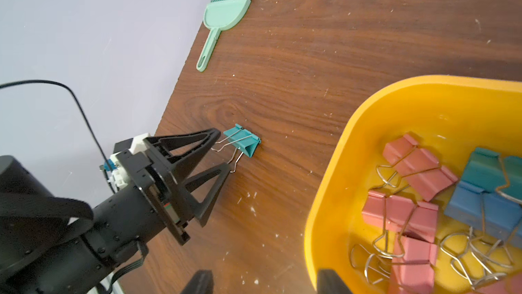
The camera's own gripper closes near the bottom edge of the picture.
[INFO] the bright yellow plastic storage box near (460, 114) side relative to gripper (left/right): right
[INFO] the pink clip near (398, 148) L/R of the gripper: right
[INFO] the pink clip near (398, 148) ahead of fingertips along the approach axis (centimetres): 12
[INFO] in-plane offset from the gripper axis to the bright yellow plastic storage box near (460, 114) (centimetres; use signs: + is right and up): (15, 3)
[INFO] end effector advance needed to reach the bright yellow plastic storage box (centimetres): 11
